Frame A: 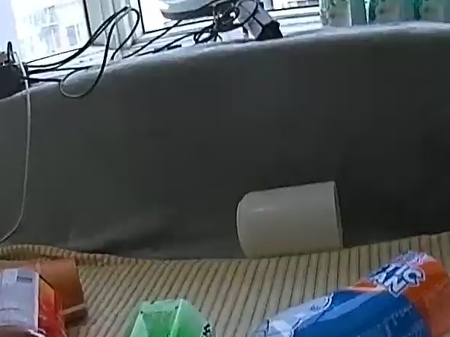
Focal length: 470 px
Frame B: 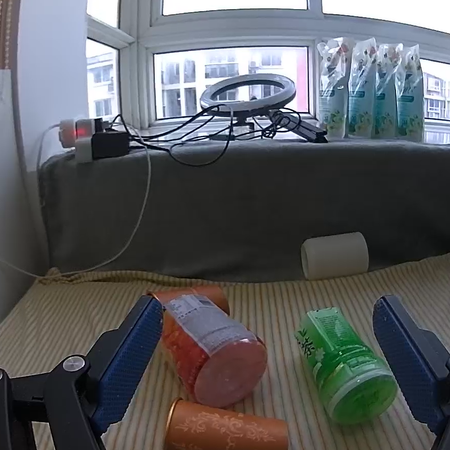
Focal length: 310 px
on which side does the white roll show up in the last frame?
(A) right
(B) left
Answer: (A) right
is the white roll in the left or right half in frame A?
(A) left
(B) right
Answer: (B) right
